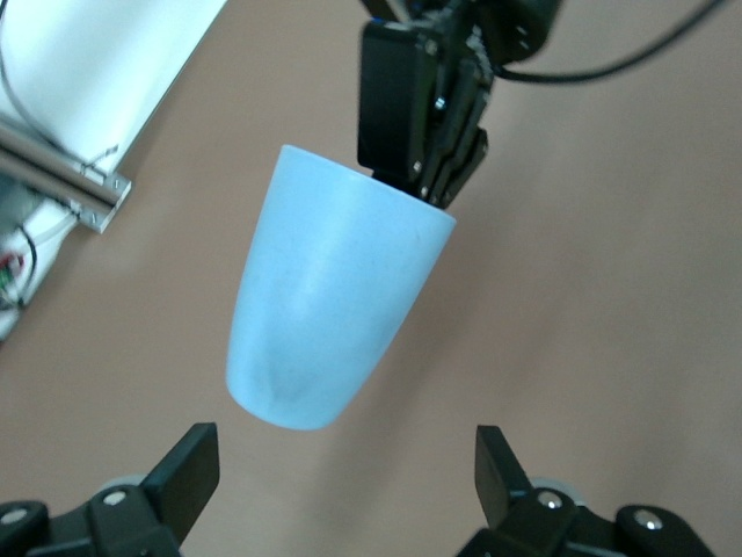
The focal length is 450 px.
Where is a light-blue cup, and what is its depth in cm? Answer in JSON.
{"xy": [346, 248], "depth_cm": 23.7}
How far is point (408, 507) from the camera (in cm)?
55.8
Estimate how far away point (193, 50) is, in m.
0.66
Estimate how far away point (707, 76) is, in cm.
62.6
